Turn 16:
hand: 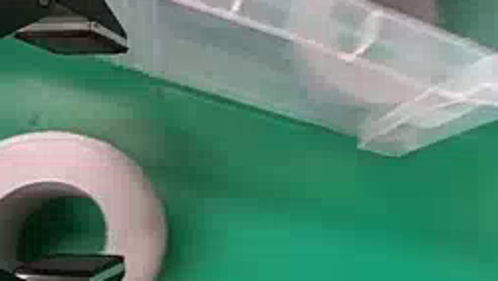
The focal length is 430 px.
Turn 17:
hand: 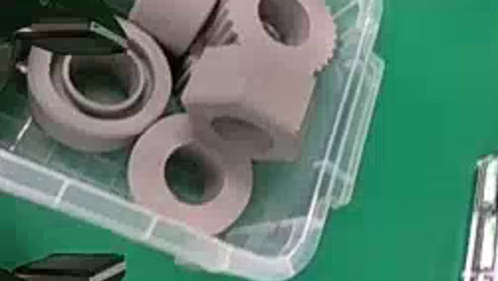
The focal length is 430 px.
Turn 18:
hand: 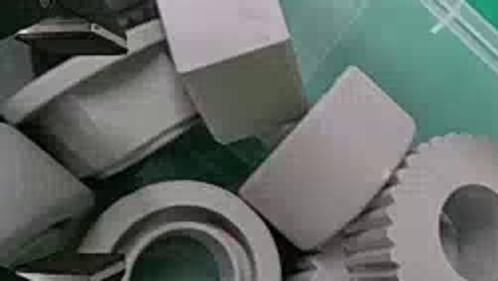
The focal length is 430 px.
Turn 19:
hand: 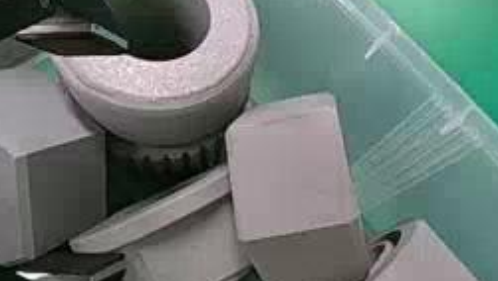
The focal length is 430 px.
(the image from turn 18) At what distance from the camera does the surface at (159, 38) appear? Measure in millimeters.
201 millimeters
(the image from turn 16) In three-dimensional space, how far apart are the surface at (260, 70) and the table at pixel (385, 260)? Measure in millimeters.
151 millimeters
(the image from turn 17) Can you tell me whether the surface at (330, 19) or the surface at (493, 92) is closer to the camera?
the surface at (330, 19)
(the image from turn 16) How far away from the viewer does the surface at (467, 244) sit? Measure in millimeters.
285 millimeters
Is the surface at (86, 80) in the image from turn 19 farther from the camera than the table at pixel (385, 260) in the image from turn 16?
no
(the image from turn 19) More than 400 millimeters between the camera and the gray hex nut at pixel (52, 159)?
no
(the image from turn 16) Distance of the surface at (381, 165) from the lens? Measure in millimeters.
290 millimeters
